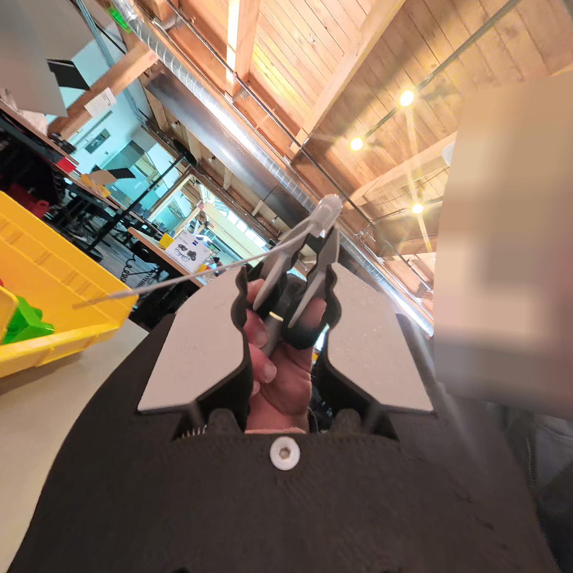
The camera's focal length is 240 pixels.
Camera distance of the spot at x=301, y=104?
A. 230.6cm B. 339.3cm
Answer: B
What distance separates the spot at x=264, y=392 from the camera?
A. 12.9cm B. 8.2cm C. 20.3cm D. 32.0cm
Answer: C
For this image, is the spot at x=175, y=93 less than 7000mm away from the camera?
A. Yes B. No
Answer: A
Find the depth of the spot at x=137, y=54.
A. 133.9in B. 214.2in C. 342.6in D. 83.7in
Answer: A
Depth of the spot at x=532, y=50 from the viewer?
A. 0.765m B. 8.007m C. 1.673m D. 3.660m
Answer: C
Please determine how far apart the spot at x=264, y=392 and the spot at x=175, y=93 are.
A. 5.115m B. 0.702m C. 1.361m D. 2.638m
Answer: A
